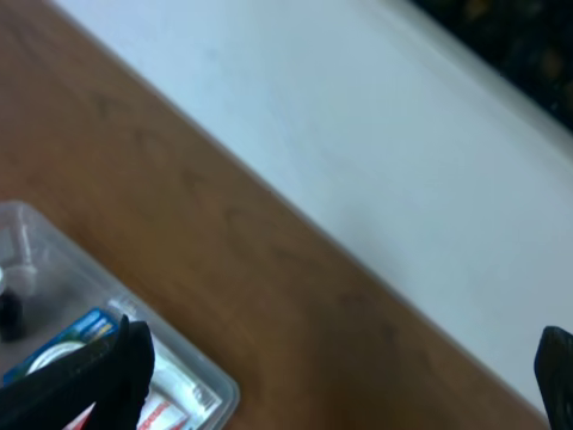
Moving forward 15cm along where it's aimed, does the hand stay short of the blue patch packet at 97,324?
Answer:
yes
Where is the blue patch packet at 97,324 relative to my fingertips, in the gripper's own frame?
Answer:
28.0cm left / 22.3cm down / 26.9cm forward
